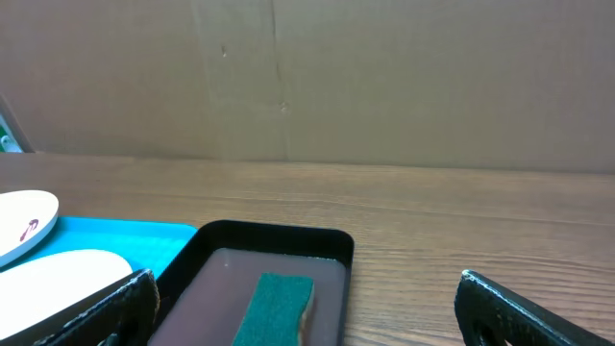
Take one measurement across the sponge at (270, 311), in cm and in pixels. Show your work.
True size ≈ 5.1 cm
Endpoints: (249, 306), (304, 320)
Apparent size = √((304 − 249)² + (320 − 306)²) = 57 px
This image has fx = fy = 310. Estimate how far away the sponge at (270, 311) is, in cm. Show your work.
Depth = focal length × true size / apparent size = 310 × 5.1 / 57 = 27.7 cm
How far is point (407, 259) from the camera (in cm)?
36.7
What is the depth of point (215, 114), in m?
0.642
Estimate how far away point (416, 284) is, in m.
0.330
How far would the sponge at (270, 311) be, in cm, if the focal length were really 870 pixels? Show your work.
Depth = focal length × true size / apparent size = 870 × 5.1 / 57 = 77.8 cm
